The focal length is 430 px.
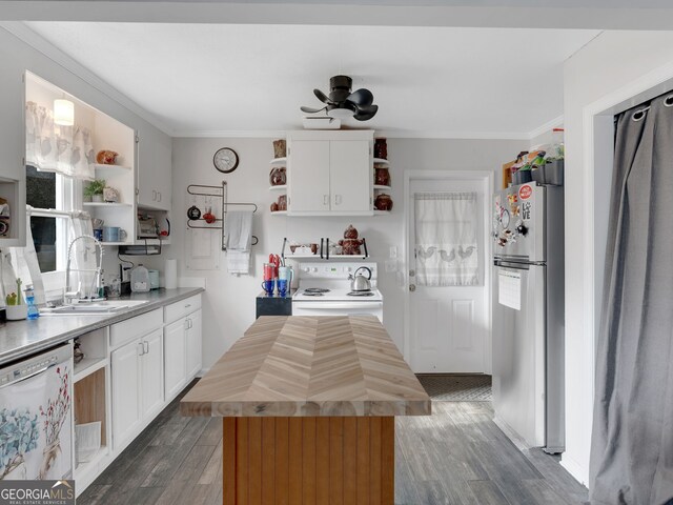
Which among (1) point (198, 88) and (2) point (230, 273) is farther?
(2) point (230, 273)

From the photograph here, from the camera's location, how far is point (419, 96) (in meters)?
3.25

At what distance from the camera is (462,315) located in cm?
437

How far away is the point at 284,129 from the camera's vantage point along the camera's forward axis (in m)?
4.17

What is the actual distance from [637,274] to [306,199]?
8.53 feet

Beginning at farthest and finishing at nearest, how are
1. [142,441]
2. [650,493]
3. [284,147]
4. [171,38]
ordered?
[284,147], [142,441], [171,38], [650,493]

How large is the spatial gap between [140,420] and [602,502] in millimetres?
2722

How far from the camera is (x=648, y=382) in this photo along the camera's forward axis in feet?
6.36

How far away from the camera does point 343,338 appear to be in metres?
1.88

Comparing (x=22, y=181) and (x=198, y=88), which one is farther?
(x=198, y=88)

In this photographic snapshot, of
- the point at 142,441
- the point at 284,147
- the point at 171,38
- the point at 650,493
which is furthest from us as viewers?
the point at 284,147

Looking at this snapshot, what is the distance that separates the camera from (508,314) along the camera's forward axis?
306 centimetres

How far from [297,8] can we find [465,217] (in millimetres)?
3313

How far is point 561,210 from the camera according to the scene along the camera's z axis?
2699 mm

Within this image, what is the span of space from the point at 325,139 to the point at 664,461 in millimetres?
3171

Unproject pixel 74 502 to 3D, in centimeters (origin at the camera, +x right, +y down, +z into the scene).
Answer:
(-122, 116, 203)

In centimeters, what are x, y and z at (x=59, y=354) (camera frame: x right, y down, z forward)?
(-129, 47, 202)

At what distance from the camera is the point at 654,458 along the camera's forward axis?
193 cm

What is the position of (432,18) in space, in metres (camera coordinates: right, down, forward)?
(0.33, -0.79, 1.47)

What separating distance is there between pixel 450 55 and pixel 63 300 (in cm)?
291

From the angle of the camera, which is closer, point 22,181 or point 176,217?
point 22,181

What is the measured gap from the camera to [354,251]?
414cm

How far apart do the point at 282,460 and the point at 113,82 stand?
9.13ft
